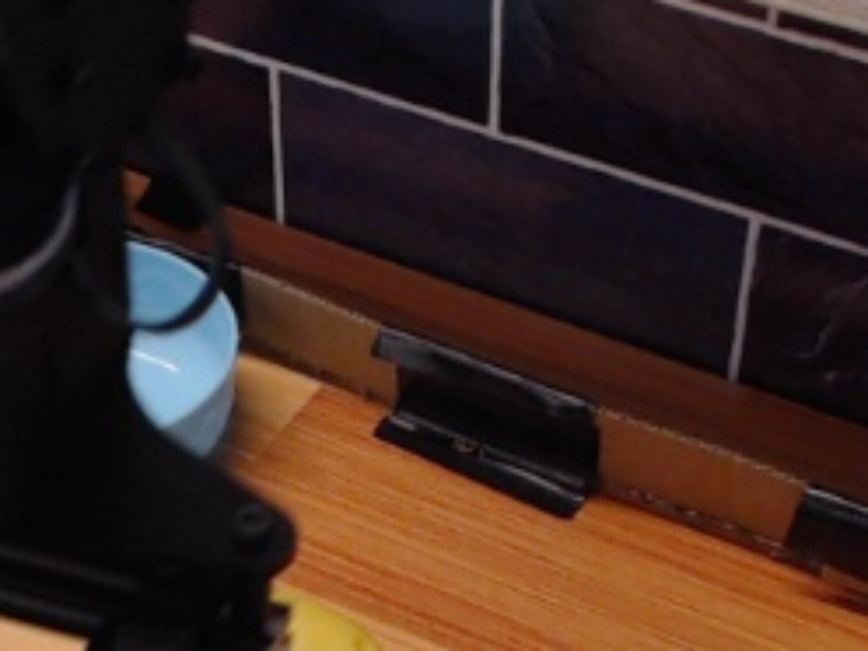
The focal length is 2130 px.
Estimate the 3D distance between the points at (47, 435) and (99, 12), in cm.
6.8
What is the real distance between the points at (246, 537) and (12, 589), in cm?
4.2
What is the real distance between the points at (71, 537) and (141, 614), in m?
0.017
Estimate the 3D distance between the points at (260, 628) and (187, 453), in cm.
2.7
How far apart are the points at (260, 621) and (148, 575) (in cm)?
1.7
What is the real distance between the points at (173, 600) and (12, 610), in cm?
3.0
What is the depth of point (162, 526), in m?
0.297
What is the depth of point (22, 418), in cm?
28.9
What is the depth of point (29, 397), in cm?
29.0
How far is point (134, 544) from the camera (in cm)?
29.5
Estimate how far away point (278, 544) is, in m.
0.296
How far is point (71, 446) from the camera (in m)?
0.308
